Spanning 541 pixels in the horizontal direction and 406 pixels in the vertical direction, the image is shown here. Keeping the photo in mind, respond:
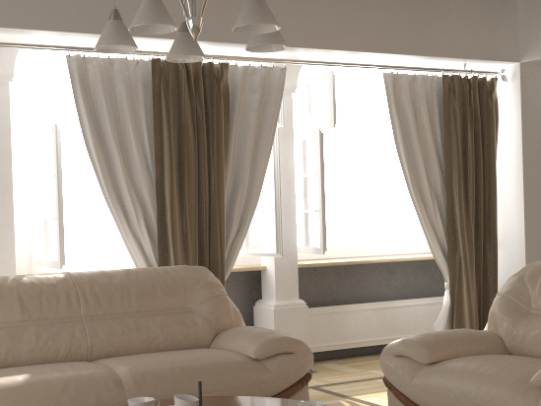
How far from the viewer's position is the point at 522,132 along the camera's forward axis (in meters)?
6.98

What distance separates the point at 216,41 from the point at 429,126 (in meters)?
1.93

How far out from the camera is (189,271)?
16.4 ft

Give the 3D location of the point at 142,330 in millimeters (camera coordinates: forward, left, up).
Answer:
(4599, 682, -680)

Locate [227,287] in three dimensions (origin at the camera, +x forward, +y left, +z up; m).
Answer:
(6.64, 0.33, -0.64)

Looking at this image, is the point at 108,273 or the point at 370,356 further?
the point at 370,356

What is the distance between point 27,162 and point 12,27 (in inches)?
50.2

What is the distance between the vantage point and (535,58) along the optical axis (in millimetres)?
6857

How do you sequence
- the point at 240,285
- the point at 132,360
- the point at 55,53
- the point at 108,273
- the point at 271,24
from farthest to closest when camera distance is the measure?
the point at 240,285, the point at 55,53, the point at 108,273, the point at 132,360, the point at 271,24

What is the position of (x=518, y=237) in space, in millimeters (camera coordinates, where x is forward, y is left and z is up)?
(7021, -1940, -278)

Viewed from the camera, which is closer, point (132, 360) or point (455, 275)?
point (132, 360)

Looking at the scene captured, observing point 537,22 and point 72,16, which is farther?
point 537,22

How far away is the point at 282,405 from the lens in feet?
11.7

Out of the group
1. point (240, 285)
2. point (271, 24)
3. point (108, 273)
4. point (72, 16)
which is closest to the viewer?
point (271, 24)

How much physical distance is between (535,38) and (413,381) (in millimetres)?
3654

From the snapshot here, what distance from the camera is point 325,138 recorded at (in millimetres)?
7272

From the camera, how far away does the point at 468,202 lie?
6.78 metres

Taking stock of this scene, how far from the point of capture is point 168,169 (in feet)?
18.1

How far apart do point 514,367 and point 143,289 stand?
6.49 ft

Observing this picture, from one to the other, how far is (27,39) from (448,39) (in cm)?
311

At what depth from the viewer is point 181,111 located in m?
5.62

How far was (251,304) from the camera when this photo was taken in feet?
22.1

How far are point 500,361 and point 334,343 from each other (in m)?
3.06
